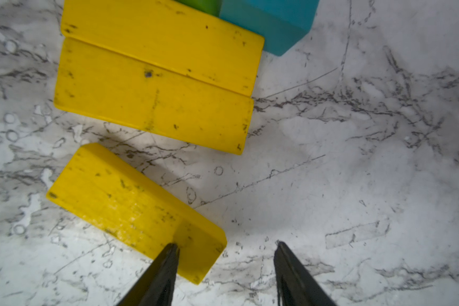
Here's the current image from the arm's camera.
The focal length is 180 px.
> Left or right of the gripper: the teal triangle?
right
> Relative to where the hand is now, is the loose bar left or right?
left
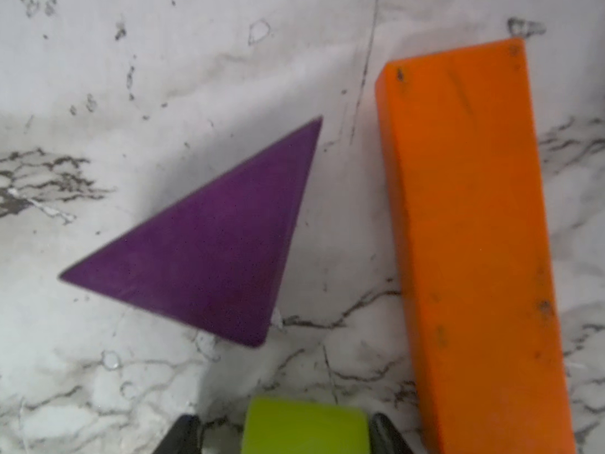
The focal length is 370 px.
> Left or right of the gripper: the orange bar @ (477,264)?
right
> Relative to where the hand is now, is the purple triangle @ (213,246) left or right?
left
